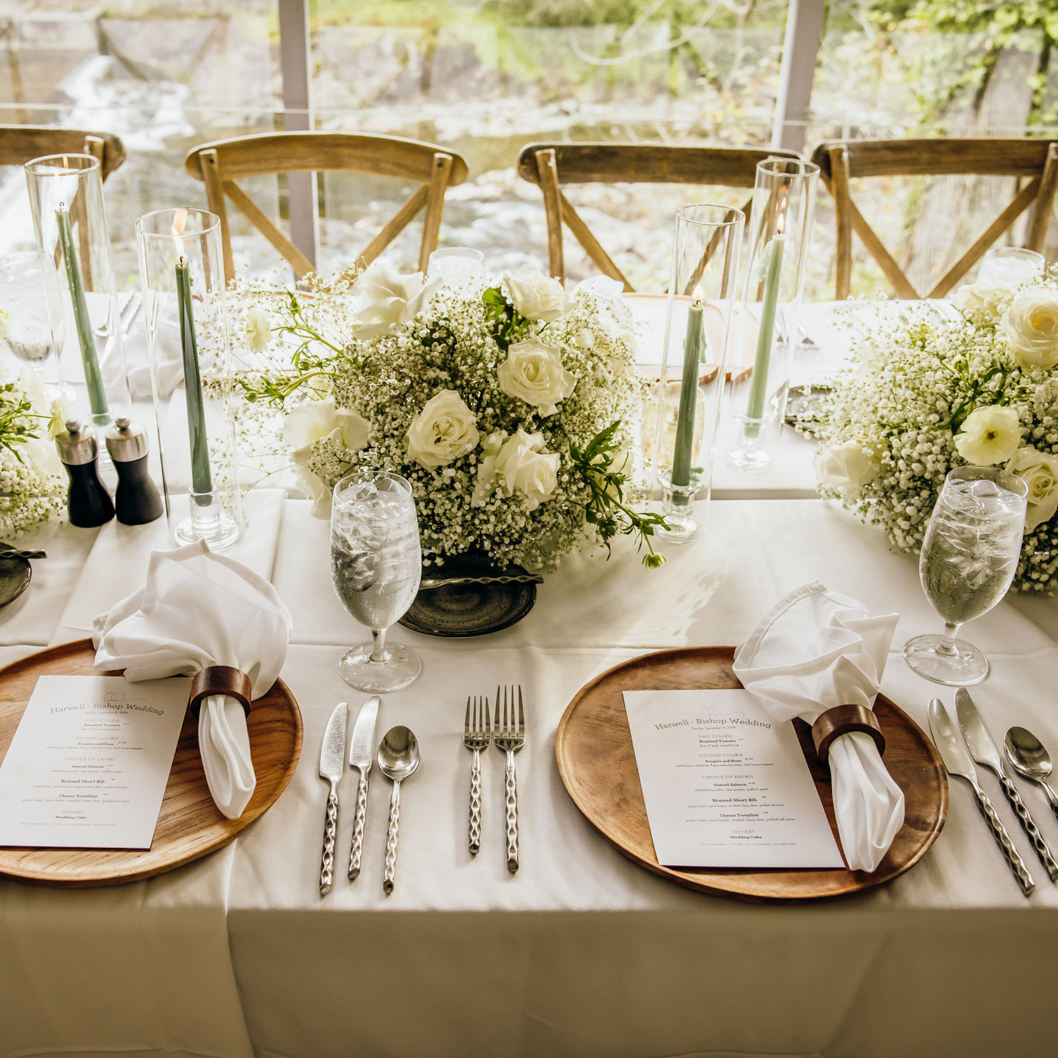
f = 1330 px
Query: From where this photo was taken, how far away is the stemmed wine glass at pixel (376,573)? Answer in a sentence.
Result: In this image, the depth of the stemmed wine glass at pixel (376,573) is roughly 1072 mm.
Query: What's the length of the vector from the floral centerpiece arrangement at pixel (461,403) to the white folded napkin at pixel (822,679)? Answer in a sentence.
Result: Taking depth into account, the floral centerpiece arrangement at pixel (461,403) and the white folded napkin at pixel (822,679) are 389 mm apart.
Query: I'm trying to tell which is farther from the camera, the wooden charger plate at pixel (185,792) or the glass cylinder candle holder at pixel (191,370). Answer in a sentence.
Result: Of the wooden charger plate at pixel (185,792) and the glass cylinder candle holder at pixel (191,370), the more remote from the camera is the glass cylinder candle holder.
Query: What depth would a depth sensor at the camera report for the printed menu card at pixel (725,782)? Answer in a sentence.
Result: Relative to the camera, the printed menu card at pixel (725,782) sits at a depth of 1039 mm.
Query: Depth reading at the white folded napkin at pixel (822,679)? Answer in a sentence.
Result: The camera's distance to the white folded napkin at pixel (822,679) comes out to 1073 mm.
